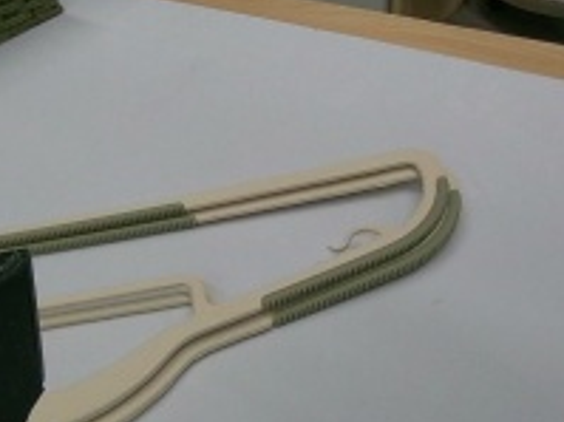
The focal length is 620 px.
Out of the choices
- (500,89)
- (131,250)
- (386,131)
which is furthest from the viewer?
(500,89)

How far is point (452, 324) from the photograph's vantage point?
0.845 ft

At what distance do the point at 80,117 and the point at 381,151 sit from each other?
198mm

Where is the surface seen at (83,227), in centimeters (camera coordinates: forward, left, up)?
(31.0, 10.1, -0.9)

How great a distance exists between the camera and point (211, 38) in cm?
48.6

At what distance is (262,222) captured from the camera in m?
0.314

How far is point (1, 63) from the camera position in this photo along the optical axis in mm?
474

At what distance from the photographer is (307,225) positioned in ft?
1.019

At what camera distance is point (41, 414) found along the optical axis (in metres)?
0.227

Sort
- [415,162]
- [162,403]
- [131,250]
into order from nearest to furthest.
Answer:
[162,403], [131,250], [415,162]

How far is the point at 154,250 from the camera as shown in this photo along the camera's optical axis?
302 millimetres

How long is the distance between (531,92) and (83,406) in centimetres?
32.4

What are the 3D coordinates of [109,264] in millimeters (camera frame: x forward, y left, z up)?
(295, 84, -26)

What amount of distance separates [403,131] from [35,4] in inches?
13.50

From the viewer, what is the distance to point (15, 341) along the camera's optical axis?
0.082m

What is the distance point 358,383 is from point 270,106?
21.6 centimetres

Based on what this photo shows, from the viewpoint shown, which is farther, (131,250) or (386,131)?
(386,131)

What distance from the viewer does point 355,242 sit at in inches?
11.77

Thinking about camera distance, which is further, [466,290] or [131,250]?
[131,250]

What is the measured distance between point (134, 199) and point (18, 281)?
254mm

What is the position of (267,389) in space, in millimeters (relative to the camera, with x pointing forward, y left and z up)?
(237, 6, -69)

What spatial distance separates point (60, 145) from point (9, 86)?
0.336 ft

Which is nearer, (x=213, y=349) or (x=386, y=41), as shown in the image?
(x=213, y=349)
